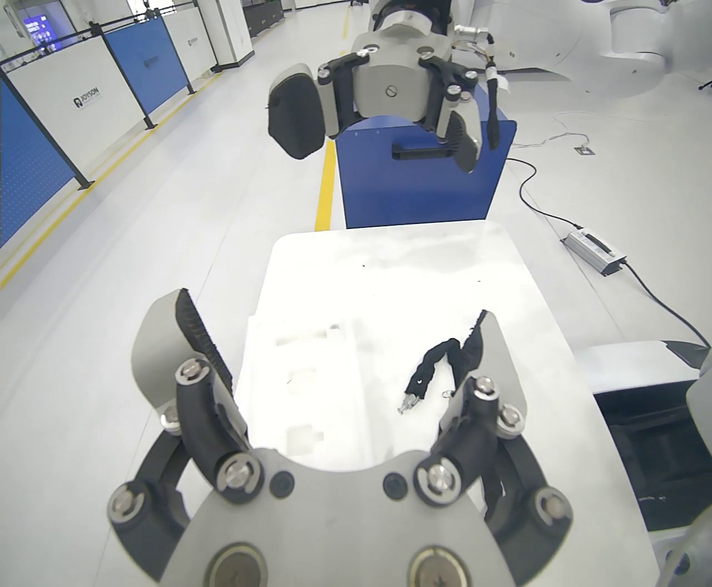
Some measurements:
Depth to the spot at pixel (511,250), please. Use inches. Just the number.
23.9
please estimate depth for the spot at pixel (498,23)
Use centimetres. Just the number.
20.7
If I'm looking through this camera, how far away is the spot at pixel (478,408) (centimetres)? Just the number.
7.5
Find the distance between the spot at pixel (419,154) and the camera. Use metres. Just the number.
0.601
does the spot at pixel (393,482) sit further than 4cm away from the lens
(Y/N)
Y
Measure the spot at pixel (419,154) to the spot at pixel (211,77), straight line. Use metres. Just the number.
6.340
